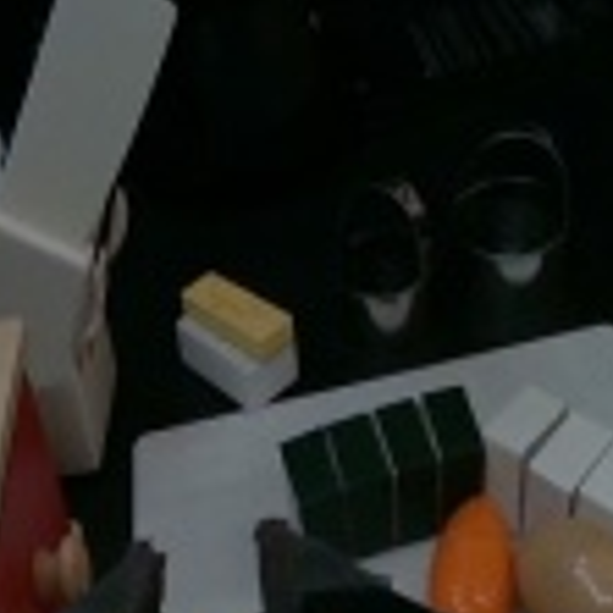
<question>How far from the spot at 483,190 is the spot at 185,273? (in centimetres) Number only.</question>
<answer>19.2</answer>
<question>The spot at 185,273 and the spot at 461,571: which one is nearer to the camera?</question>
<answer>spot at 461,571</answer>
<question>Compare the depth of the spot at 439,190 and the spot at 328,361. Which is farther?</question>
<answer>spot at 439,190</answer>
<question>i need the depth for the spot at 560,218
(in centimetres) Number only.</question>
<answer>50.6</answer>
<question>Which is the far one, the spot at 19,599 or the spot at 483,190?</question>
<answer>spot at 483,190</answer>
